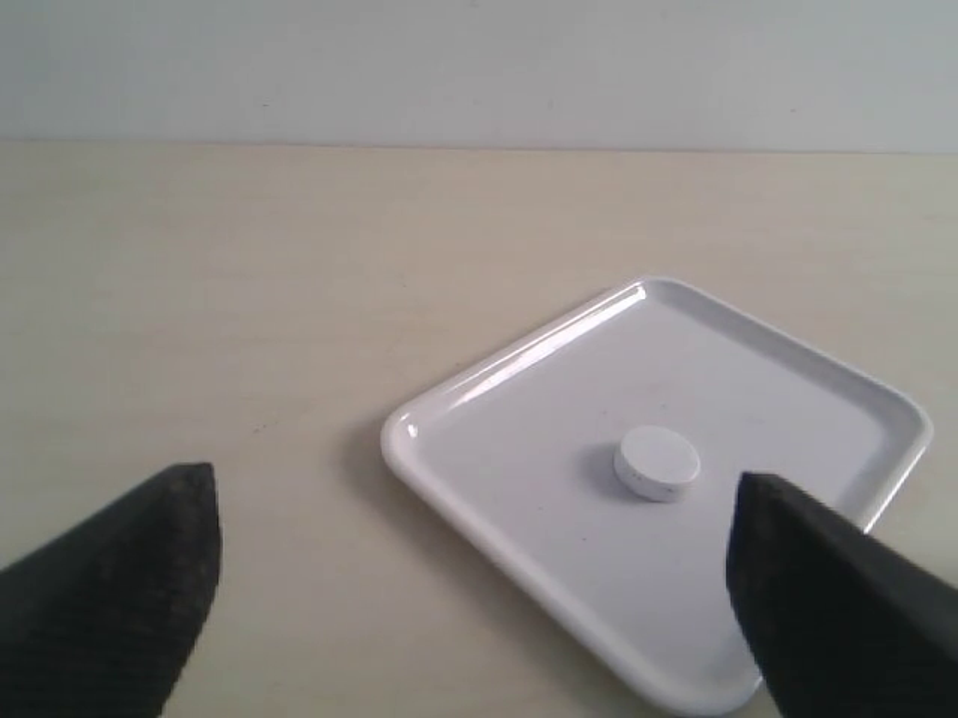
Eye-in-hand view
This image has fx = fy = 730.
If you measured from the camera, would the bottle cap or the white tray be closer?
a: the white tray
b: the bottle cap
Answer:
b
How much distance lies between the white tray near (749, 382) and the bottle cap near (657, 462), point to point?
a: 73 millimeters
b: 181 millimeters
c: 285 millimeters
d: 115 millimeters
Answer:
d
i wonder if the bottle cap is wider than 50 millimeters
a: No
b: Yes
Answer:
a
